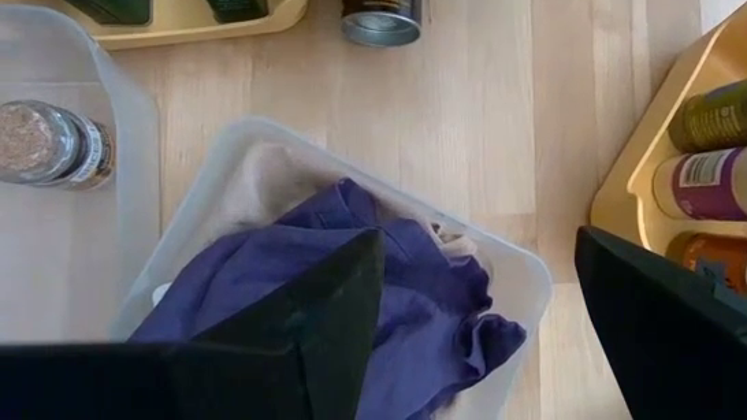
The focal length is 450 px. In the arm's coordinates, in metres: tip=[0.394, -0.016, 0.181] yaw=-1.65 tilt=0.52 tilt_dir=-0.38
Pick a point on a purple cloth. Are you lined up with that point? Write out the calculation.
Purple cloth: pixel (422, 294)
Going straight down, the gripper lands at: (416, 241)
Error right in the image ≈ 0.003 m
Error up in the image ≈ -0.027 m
Image right, in the arm's axes = (cos(yaw), sin(yaw)) = (cos(-1.65), sin(-1.65)) = (-0.079, -0.997)
Image up, in the arm's axes = (-sin(yaw), cos(yaw)) = (0.997, -0.079)
Move = error right × image right + error up × image up = 0.003 × (-0.079, -0.997) + (-0.027) × (0.997, -0.079) = (-0.027, -0.001) m
Target = tip + move = (0.394, -0.016) + (-0.027, -0.001) = (0.367, -0.017) m
Length of the move = √((-0.027)² + (-0.001)²) = 0.027 m
Lined up (within 0.02 m)? 0.027 ≥ 0.02, so no
